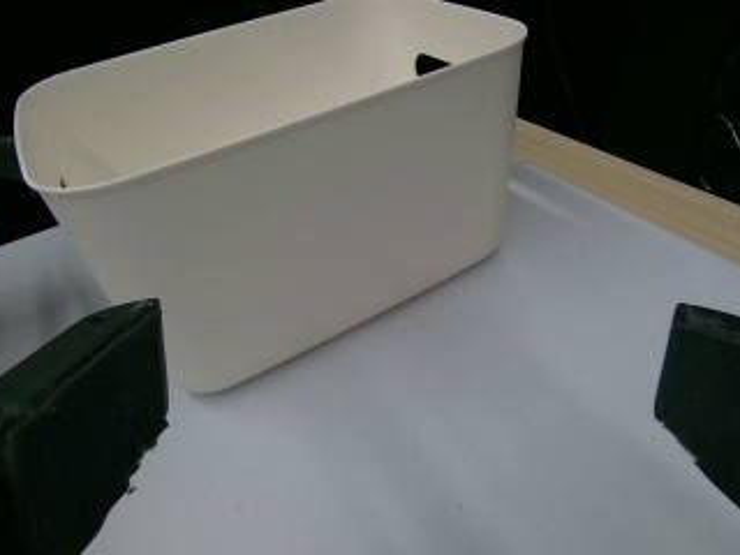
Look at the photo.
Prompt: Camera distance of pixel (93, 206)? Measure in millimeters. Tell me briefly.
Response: 191 mm.

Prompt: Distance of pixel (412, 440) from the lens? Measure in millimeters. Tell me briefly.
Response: Maybe 252 mm.

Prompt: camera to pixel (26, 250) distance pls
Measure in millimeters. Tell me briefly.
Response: Looks like 434 mm.

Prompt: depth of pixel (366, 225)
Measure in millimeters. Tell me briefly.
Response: Looks like 264 mm.

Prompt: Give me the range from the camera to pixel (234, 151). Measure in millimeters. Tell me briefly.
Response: About 204 mm from the camera.

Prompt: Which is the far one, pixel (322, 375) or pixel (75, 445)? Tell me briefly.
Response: Pixel (322, 375) is the farther one.

